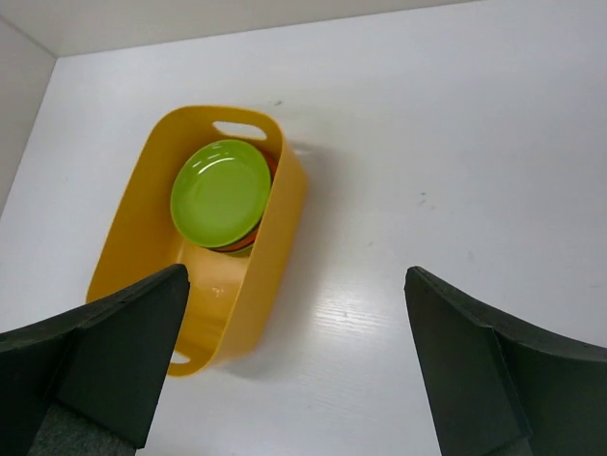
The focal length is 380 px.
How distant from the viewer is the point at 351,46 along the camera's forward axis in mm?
565

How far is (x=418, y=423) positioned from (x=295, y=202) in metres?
0.29

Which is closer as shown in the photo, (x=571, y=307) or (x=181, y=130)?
(x=571, y=307)

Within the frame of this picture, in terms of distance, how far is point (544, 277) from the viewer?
399mm

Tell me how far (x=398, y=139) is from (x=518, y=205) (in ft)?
0.55

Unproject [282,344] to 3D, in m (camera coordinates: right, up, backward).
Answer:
(-0.027, -0.147, -0.481)

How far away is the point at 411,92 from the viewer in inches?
20.08

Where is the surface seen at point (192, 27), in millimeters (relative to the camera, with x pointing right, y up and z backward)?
(-197, 355, -667)

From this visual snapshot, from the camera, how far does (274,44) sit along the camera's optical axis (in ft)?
2.03

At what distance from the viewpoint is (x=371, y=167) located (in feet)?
1.65

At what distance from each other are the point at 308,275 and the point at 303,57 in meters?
0.34

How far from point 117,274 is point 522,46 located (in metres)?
0.60

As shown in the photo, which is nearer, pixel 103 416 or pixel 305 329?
pixel 103 416

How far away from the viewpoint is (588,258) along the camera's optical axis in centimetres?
38.9

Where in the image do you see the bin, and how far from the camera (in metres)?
[272, 238], 0.438 metres

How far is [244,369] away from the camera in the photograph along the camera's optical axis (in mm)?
490

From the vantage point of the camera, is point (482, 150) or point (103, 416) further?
point (482, 150)

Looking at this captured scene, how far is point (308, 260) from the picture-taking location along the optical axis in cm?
49.9
